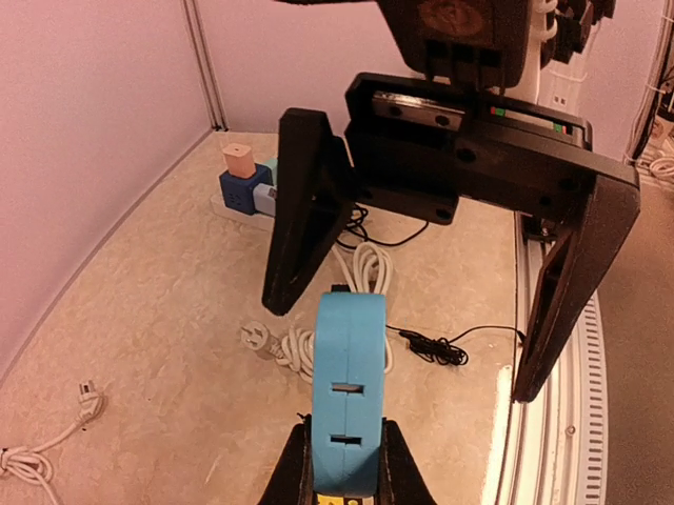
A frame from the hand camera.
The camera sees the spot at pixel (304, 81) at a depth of 80 centimetres.
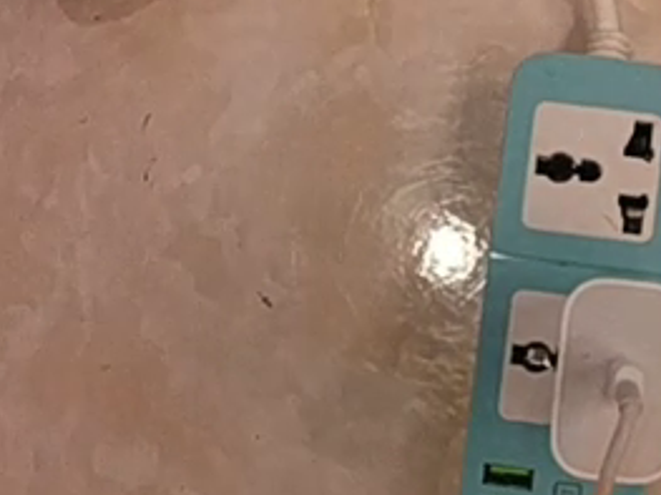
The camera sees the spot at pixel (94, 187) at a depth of 29 centimetres.
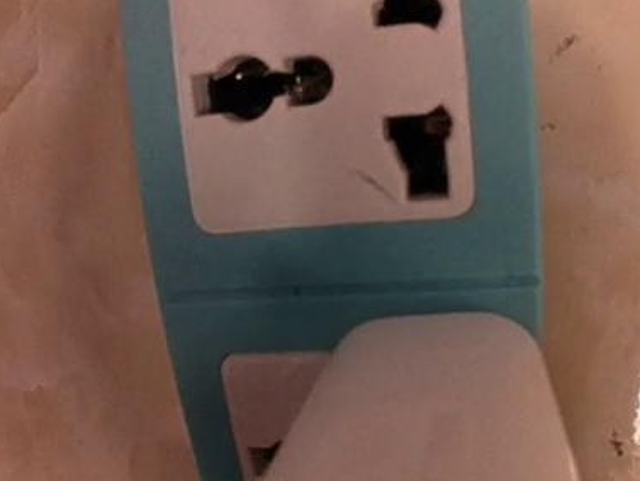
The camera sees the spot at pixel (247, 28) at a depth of 9 centimetres.
